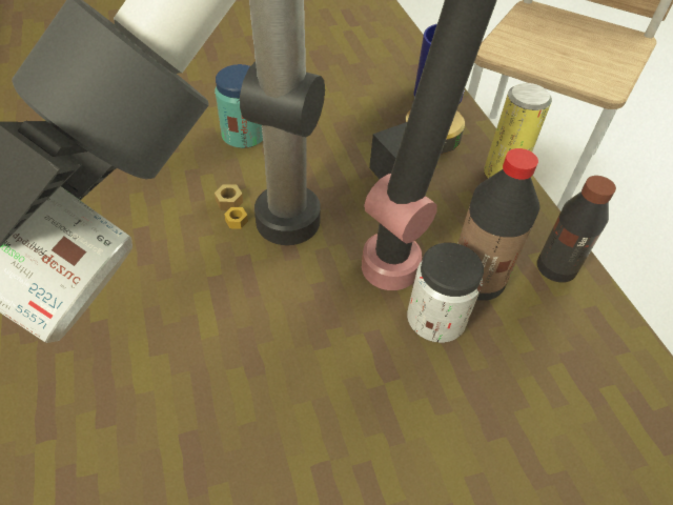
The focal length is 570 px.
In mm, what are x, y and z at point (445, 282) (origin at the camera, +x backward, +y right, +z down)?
(-567, 106, 29)

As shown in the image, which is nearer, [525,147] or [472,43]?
[472,43]

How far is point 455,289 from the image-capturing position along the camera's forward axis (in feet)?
1.851

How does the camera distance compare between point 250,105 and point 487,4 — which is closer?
point 487,4

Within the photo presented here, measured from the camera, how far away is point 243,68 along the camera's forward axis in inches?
31.05

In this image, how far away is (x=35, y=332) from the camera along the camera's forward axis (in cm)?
29.8

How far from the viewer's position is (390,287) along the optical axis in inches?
26.57

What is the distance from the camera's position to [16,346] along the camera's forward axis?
61.4cm

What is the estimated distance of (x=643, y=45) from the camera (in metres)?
1.753

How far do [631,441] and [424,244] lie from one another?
1.003 feet

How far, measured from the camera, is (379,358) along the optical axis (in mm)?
625

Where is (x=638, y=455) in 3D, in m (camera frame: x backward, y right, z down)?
(-0.570, 0.292, 0.196)

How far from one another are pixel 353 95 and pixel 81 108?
0.710 meters

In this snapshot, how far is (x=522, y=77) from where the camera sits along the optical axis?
1657 millimetres

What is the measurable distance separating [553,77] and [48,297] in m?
1.628

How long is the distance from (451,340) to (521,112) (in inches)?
11.57

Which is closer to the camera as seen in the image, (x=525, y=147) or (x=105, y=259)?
(x=105, y=259)
